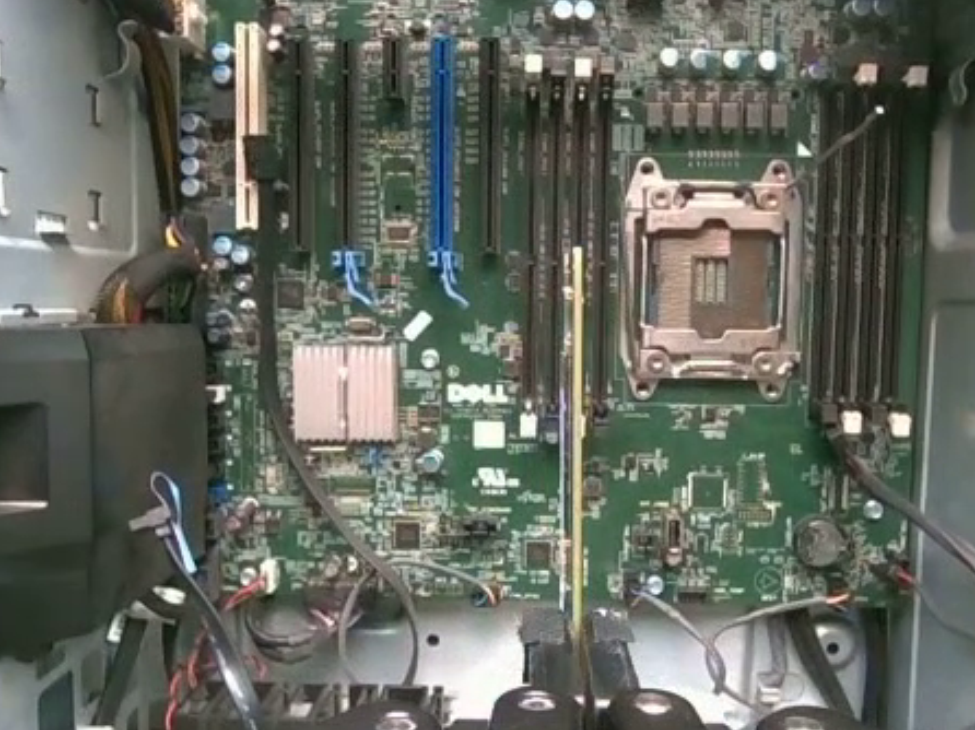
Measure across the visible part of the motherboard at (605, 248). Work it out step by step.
Actual span: about 30.4 cm
Opposite edges: (213, 248), (921, 248)
Apparent span = 921 - 213 = 708 px
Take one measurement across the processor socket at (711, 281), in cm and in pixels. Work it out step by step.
Actual span: about 8.4 cm
Opposite edges: (710, 376), (714, 179)
Apparent span = sqrt((714 - 710)^2 + (376 - 179)^2) = 197 px
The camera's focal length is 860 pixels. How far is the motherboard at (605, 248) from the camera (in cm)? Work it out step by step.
Distance = focal length * actual span / apparent span = 860 * 30.4 / 708 = 36.9 cm
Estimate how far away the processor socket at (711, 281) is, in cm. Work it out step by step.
Distance = focal length * actual span / apparent span = 860 * 8.4 / 197 = 36.7 cm
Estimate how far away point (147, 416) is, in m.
0.305
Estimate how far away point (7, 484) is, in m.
0.253
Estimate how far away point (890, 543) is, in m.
0.380
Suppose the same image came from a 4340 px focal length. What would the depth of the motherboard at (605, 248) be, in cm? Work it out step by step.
Distance = focal length * actual span / apparent span = 4340 * 30.4 / 708 = 186.4 cm
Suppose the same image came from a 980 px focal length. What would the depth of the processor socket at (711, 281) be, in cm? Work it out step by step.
Distance = focal length * actual span / apparent span = 980 * 8.4 / 197 = 41.8 cm
